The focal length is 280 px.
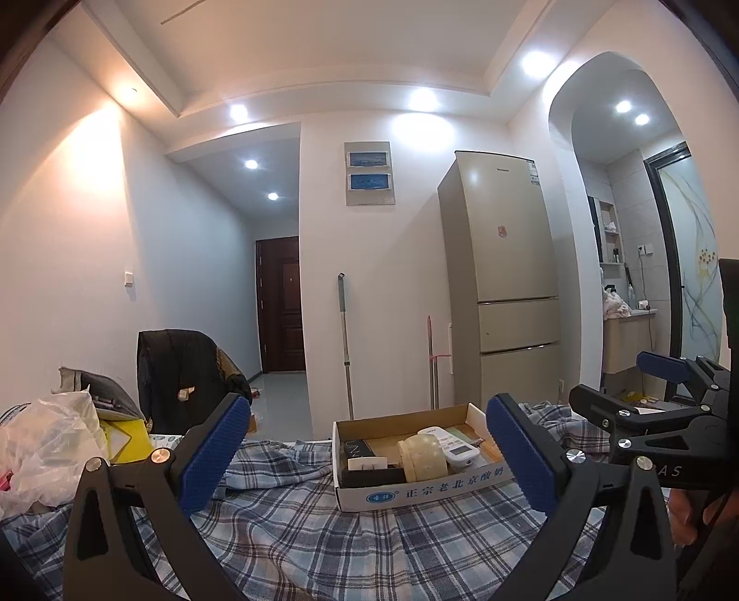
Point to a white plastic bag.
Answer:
(44, 444)

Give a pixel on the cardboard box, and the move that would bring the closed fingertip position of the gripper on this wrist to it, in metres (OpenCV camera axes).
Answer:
(416, 493), offset (0.052, 0.164, 0.134)

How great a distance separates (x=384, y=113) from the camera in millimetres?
1759

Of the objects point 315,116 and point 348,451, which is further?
point 315,116

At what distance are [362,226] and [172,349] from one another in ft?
4.376

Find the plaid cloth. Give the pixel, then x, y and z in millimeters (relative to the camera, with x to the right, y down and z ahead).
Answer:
(296,532), at (-75, 228, 222)

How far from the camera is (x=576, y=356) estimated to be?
1.415 m

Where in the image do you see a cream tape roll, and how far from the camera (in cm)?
(423,456), 27.9 cm

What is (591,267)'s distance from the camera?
1.378 meters

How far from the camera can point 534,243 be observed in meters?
1.284

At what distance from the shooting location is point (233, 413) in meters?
0.104

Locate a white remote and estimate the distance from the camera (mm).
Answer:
(455, 446), 332 mm

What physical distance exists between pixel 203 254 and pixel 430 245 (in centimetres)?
231.7

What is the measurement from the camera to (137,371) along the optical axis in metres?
1.119

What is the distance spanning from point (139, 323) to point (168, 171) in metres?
1.337

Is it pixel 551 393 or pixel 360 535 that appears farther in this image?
pixel 551 393

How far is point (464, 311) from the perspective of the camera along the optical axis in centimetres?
148.8

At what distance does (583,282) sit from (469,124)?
146.2cm

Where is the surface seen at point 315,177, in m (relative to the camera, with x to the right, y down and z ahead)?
(-0.360, -0.906, 1.743)

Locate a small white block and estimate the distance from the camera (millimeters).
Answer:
[368,463], 291 millimeters

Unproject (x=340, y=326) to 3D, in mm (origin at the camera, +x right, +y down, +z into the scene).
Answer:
(-174, 88, 1736)

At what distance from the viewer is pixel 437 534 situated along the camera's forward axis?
0.212 m

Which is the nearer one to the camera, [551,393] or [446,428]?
[446,428]
